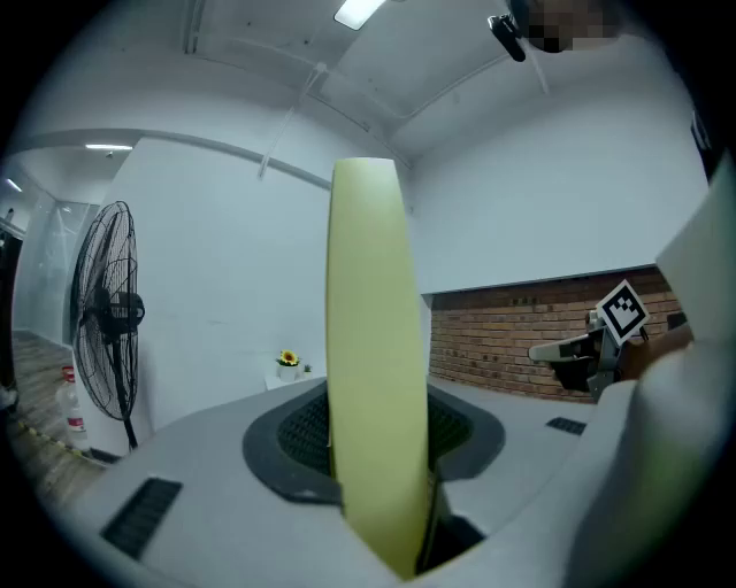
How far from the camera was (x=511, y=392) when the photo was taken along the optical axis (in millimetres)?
879

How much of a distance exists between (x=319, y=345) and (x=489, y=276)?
1.24m

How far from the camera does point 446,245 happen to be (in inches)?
53.40

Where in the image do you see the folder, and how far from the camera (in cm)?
[370, 345], 8.5 cm

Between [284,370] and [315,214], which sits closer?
[284,370]

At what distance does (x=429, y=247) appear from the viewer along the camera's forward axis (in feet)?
4.90

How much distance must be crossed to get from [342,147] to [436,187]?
96.3 centimetres

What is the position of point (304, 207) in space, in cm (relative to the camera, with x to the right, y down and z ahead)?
(-44.1, -58.0, 108.7)

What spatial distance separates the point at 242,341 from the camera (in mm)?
795

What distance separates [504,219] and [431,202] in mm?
729

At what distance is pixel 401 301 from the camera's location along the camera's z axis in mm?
94

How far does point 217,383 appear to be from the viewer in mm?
680

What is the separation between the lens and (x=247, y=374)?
2.575ft

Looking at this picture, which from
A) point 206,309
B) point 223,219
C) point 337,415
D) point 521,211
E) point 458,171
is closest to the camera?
point 337,415

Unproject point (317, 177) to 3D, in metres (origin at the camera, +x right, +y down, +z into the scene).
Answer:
(-0.367, -0.834, 1.109)

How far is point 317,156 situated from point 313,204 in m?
0.43

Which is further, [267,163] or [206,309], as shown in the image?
[267,163]

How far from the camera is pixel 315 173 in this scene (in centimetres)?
109.5
